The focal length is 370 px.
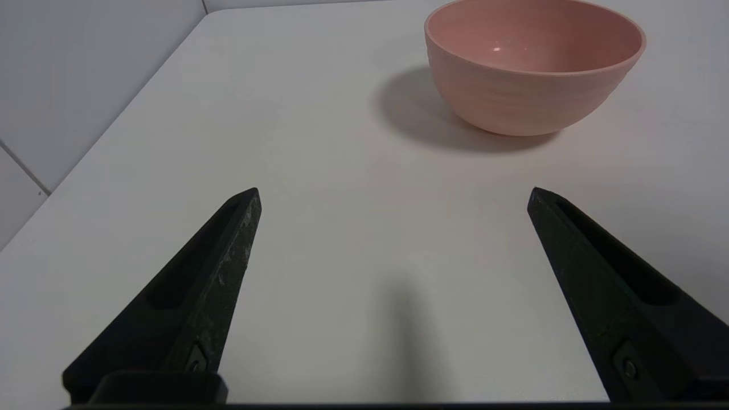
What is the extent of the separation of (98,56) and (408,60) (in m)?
0.294

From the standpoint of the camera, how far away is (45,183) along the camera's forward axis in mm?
266

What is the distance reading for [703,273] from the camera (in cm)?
19.7

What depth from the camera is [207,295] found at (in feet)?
0.260

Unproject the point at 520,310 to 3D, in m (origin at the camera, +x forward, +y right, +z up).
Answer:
(0.188, 0.081, -0.053)

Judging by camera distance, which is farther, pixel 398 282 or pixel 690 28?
pixel 690 28

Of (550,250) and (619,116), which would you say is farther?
(619,116)

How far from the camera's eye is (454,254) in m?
0.215

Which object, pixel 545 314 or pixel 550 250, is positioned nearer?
pixel 550 250

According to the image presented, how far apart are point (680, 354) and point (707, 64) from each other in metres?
0.439

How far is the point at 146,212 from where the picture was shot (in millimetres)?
252

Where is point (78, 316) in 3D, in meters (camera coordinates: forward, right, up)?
(0.197, -0.155, -0.059)

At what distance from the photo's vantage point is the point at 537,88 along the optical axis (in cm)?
21.1

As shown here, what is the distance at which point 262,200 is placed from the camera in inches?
10.03

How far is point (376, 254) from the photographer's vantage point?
0.714 feet

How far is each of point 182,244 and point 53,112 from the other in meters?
0.158

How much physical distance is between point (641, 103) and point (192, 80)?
43.4 cm

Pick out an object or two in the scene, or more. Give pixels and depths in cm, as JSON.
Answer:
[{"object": "pink bowl", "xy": [532, 85], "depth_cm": 21.1}]
